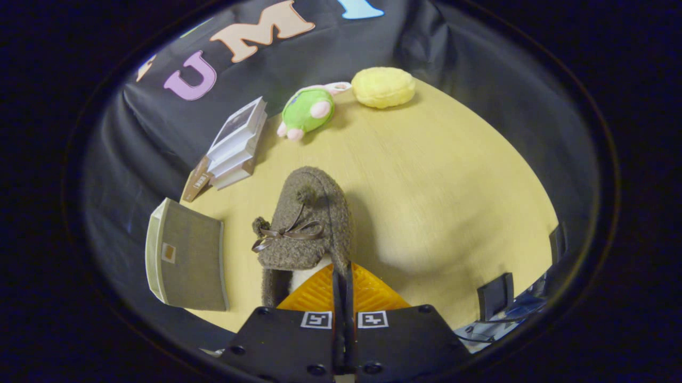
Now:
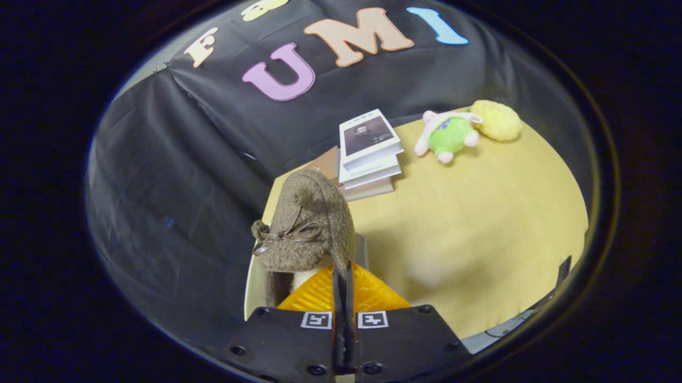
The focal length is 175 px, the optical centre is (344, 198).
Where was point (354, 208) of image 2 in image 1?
[221, 195]
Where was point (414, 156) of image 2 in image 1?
[279, 137]
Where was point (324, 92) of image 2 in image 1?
[227, 87]
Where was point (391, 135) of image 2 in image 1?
[247, 120]
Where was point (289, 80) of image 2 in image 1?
[196, 82]
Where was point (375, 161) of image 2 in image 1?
[233, 148]
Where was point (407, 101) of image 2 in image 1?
[302, 83]
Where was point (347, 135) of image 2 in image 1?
[225, 126]
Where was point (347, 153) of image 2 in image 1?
[215, 143]
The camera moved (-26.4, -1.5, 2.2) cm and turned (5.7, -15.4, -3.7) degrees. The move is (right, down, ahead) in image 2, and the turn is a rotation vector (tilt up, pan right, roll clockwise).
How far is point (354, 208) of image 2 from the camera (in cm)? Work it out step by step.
In image 1: (221, 195)
Lens distortion: too large to triangulate
Estimated depth ~ 48.2 cm
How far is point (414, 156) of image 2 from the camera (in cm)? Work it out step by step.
In image 1: (279, 137)
Lens distortion: too large to triangulate
Estimated depth ~ 49.0 cm
